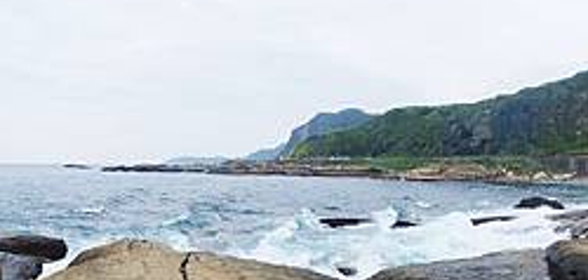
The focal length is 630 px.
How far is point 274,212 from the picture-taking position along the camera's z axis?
151 ft

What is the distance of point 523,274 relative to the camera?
34.8ft

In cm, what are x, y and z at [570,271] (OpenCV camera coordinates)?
(386, 185, 856)

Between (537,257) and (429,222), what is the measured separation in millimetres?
25567

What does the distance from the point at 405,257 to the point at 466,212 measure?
23097 millimetres

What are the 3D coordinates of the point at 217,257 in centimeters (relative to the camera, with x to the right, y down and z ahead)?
(-92, 145, 772)

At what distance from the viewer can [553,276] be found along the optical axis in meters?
8.83

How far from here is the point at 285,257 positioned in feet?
77.0

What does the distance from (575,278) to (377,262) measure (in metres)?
13.5

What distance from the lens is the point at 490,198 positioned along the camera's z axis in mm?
61218

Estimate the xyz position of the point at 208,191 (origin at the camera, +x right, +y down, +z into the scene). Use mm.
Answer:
(-10192, 6397, 76408)

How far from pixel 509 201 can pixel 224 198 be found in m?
27.2

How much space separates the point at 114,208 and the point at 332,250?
28.8m

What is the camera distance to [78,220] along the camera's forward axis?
40198 millimetres

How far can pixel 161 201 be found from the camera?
5904 cm

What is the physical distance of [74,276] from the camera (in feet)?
22.1

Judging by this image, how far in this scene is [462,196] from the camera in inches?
2590
